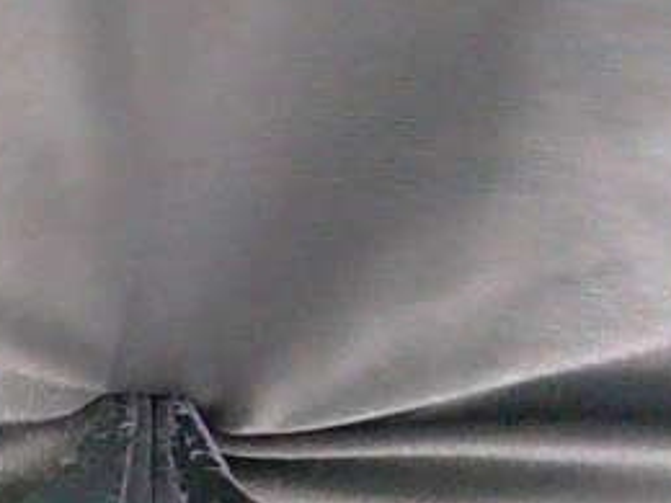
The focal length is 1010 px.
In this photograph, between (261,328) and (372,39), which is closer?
(372,39)

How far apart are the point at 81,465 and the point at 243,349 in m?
0.025

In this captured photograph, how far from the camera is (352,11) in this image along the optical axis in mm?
92

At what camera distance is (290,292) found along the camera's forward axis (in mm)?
113

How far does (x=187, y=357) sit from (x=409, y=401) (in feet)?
0.089

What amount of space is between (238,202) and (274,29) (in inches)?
0.79

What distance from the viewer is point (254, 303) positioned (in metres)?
0.114

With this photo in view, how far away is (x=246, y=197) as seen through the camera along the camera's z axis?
4.12 inches

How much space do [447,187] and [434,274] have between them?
0.011 metres

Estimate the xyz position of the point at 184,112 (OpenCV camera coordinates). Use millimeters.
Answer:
(-15, -14, 98)

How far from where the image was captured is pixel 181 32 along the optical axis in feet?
0.303

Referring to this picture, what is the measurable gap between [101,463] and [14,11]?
0.158ft

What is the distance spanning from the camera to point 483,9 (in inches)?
3.67

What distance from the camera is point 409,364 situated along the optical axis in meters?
0.120

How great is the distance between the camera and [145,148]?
0.327 ft

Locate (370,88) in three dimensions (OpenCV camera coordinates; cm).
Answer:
(0.3, -1.5, 9.8)

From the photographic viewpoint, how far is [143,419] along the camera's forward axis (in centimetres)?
11.7

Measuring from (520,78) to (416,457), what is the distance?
5.9cm

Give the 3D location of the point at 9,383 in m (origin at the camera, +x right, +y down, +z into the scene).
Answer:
(-0.044, 0.018, 0.129)
